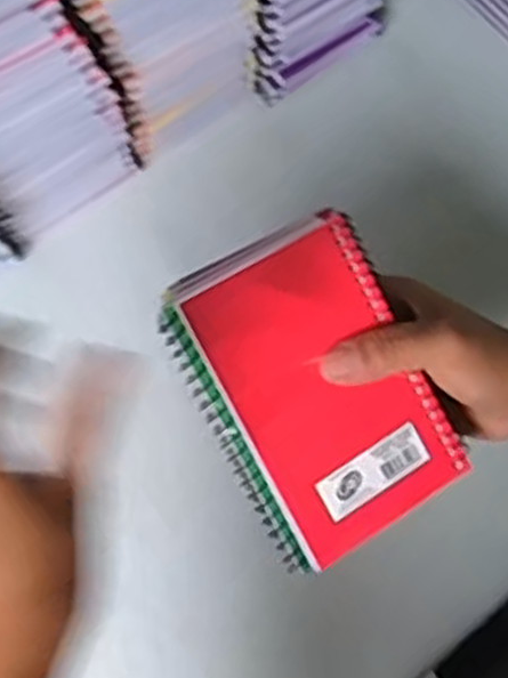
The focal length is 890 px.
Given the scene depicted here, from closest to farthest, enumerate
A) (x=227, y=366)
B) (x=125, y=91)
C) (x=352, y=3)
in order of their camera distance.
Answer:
1. (x=227, y=366)
2. (x=125, y=91)
3. (x=352, y=3)

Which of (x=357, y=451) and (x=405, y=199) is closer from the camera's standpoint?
(x=357, y=451)

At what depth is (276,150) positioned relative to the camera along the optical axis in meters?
0.573

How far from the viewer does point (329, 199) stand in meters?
0.575

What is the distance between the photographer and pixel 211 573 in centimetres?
52.9

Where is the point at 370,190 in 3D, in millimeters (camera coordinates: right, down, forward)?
(76, -98, 576)

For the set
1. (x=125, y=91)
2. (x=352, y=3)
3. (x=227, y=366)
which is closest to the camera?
(x=227, y=366)

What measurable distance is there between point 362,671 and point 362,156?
0.301 metres

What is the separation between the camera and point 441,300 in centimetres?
42.2

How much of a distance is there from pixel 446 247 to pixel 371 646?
237 millimetres

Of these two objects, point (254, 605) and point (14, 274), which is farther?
point (14, 274)

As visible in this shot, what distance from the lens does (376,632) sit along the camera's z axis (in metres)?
0.502

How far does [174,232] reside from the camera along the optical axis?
563mm

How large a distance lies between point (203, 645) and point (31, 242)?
0.255m

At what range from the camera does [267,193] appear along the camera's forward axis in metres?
0.571

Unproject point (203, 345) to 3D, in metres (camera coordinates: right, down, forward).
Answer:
(-0.020, 0.001, 0.384)

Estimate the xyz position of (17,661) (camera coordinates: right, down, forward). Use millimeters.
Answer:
(-73, 100, 322)

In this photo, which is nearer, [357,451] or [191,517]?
[357,451]

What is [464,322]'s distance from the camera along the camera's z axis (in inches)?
16.17

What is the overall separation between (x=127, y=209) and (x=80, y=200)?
1.18 inches

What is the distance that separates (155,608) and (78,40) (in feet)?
1.003

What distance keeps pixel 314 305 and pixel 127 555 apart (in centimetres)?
21.8

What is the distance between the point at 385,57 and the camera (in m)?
0.584
